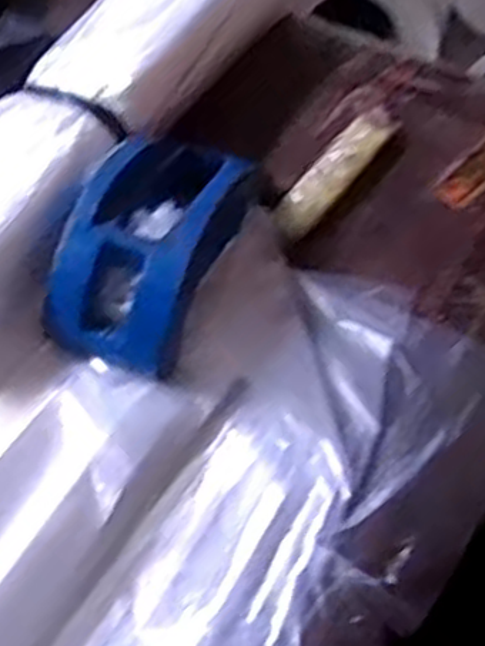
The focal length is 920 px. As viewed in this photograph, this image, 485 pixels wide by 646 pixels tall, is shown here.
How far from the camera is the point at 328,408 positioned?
0.416m

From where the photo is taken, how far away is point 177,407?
0.415 m

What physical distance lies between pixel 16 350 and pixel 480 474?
0.711 feet

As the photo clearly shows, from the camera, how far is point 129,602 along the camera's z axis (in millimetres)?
387

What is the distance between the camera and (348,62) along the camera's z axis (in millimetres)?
525

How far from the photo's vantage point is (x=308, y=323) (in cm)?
43.7

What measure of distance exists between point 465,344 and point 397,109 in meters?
0.144

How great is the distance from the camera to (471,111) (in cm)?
51.0

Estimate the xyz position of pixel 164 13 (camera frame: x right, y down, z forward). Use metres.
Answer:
(-0.040, -0.151, 0.485)

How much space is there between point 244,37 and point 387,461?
9.55 inches

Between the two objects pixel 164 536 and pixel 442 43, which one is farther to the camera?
pixel 442 43

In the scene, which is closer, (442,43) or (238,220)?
(238,220)

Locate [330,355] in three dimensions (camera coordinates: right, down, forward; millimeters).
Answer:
(40, 16, 428)

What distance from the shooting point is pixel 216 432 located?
1.378ft

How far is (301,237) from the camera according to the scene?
47.1cm

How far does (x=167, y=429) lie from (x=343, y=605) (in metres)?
0.109

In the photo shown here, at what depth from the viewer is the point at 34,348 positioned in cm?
42.5

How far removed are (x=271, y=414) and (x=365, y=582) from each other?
8.7 cm

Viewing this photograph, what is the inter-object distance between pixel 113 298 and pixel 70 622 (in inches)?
5.78

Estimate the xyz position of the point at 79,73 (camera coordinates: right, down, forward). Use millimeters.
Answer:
(-80, -119, 469)
